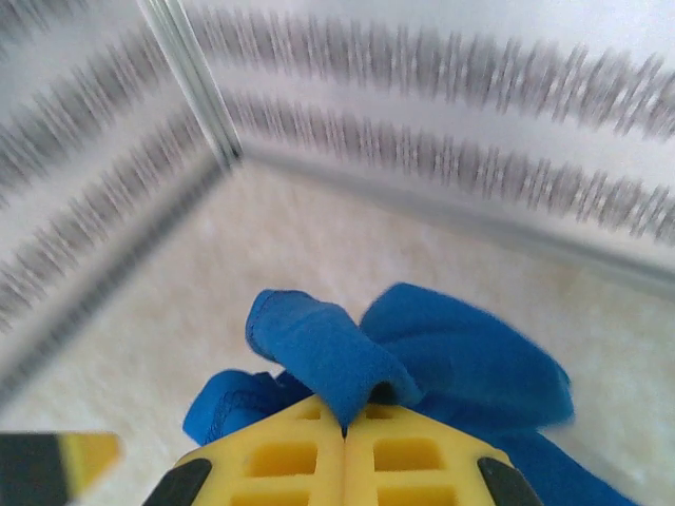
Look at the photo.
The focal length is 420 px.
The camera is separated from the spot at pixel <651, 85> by 37.2 centimeters.
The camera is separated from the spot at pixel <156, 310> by 58.9 centimeters.
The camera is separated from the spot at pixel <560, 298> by 49.7 centimeters.
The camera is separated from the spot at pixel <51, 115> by 52.9 centimeters.
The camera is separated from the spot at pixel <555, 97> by 42.4 centimeters.
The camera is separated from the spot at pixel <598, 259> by 52.3 centimeters.
